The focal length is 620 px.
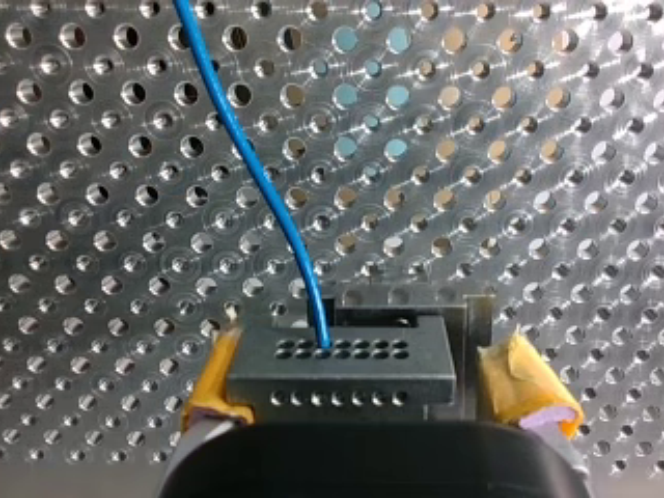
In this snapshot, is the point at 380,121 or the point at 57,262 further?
the point at 57,262

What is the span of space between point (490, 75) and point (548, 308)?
0.10 meters

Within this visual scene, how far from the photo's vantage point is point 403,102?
239 millimetres

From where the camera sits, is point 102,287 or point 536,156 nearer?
point 536,156

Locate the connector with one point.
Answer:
[339, 364]

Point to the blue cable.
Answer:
[256,177]

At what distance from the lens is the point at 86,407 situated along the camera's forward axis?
29.9 centimetres

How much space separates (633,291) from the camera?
259mm

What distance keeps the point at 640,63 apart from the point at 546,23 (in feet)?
0.12

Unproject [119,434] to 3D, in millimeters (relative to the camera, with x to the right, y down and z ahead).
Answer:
(-101, 89, 303)

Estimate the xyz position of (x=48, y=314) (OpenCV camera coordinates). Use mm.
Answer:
(-124, 29, 282)

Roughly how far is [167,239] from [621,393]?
21.2 centimetres

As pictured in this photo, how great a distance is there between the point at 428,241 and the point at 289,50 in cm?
9.2

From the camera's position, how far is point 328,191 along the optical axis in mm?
253

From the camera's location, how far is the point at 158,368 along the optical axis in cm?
28.8

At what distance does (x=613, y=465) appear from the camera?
29.3cm

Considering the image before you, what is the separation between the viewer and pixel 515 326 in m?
0.27

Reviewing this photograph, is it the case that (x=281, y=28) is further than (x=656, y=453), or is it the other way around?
(x=656, y=453)

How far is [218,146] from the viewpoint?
0.820ft
